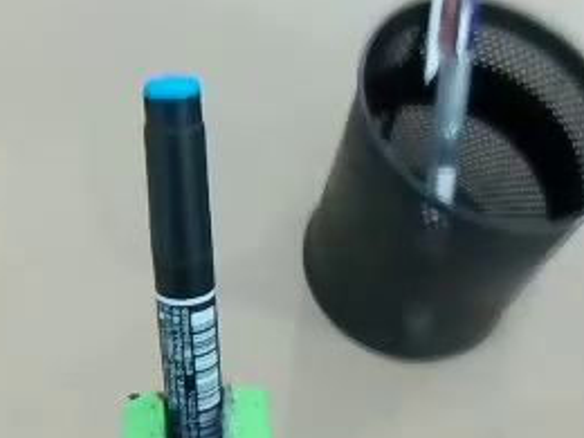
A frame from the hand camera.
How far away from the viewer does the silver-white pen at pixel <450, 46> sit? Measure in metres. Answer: 0.240
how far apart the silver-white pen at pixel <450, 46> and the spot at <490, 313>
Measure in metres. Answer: 0.088
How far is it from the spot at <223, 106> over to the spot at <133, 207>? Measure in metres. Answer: 0.060
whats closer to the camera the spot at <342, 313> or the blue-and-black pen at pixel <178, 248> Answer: blue-and-black pen at pixel <178, 248>
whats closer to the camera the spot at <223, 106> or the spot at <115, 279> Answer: spot at <115, 279>
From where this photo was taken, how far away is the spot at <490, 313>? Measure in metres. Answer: 0.266
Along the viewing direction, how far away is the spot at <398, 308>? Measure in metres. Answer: 0.264
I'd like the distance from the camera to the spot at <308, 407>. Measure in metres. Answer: 0.275
